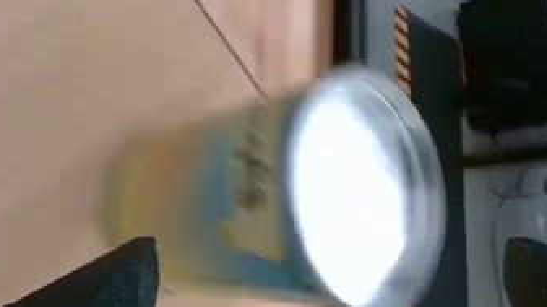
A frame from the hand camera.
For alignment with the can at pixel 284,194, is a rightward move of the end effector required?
no

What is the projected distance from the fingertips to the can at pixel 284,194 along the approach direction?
24 mm

